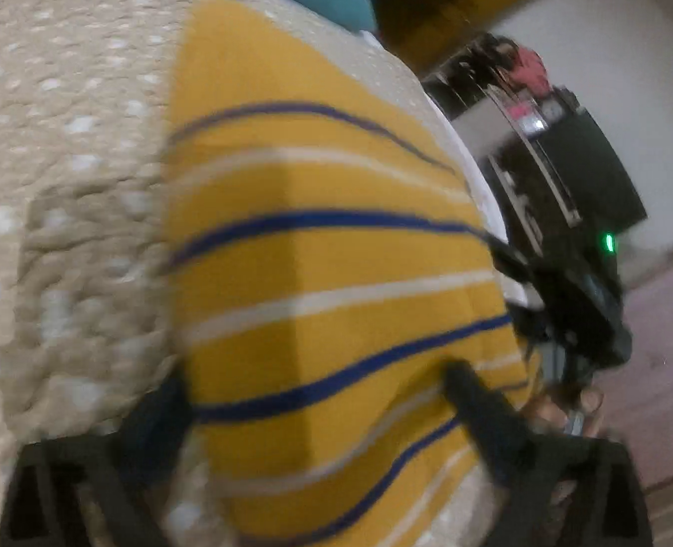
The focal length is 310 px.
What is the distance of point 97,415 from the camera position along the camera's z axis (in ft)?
0.233

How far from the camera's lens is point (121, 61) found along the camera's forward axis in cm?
12.2

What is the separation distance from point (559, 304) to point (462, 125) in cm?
175.7

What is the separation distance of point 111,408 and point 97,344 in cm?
2.3

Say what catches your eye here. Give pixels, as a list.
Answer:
- beige dotted bedspread (44,139)

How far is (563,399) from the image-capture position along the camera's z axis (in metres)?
0.190

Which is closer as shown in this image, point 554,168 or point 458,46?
point 554,168

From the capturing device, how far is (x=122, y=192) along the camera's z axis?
0.346ft

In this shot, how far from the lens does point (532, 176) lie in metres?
1.420

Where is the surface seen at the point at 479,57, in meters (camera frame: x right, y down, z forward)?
(1.045, -1.544, 1.620)

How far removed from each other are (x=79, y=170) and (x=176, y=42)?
0.141m

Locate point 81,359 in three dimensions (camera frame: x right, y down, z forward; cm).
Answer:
(-8.6, 3.0, 7.4)

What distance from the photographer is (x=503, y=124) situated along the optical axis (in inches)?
54.98

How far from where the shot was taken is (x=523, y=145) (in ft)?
4.517

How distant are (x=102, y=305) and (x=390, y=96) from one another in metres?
0.419

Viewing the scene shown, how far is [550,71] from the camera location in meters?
1.395

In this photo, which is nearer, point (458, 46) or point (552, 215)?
point (552, 215)

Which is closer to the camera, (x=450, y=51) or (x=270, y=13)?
(x=270, y=13)
